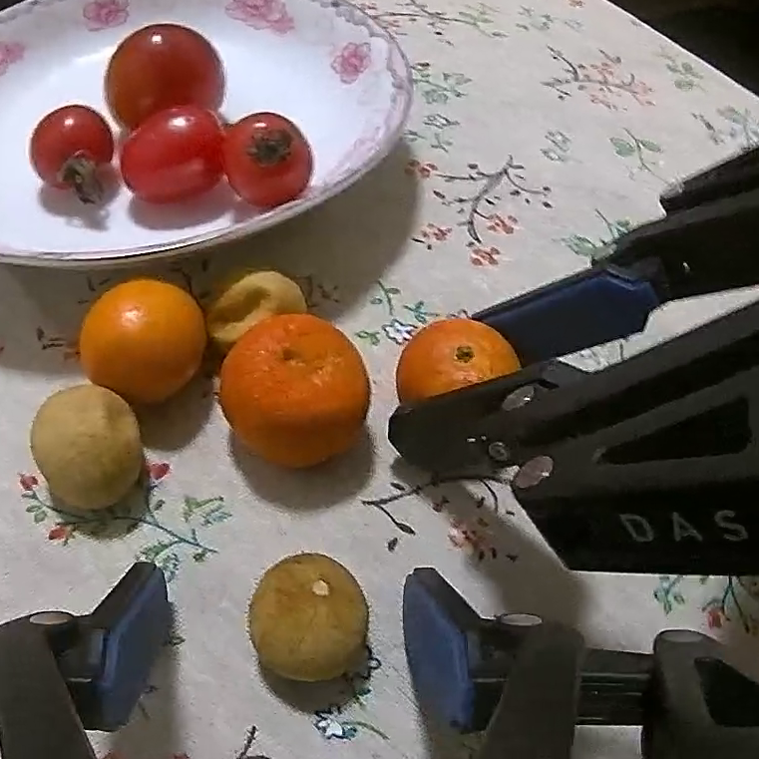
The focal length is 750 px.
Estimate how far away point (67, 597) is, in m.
0.167
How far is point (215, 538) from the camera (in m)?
0.177
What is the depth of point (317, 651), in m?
0.144
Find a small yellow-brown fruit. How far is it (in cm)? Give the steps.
Location: (310, 616)
Edges: (308, 553), (308, 683)
Apparent size = 683 - 553 = 130 px
True size ≈ 2.7 cm
Depth = focal length * true size / apparent size = 750 * 2.7 / 130 = 15.6 cm
